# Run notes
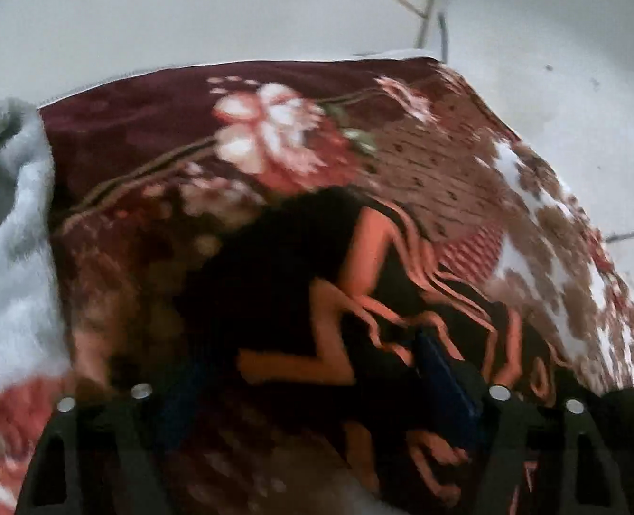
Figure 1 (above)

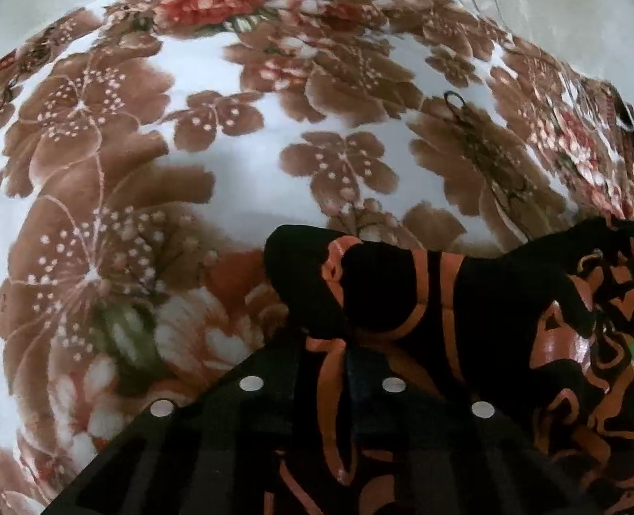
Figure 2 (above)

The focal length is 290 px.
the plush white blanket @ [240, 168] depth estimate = 7.5 inches.
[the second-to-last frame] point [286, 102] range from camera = 8.2 inches.
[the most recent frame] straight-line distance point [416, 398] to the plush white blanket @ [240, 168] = 6.9 inches.
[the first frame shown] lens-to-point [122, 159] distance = 4.7 inches.
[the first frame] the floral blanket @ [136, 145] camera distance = 5.0 inches.
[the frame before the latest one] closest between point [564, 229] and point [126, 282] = Point [126, 282].
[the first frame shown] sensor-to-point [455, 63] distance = 22.5 inches.
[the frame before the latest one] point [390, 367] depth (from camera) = 3.8 inches.
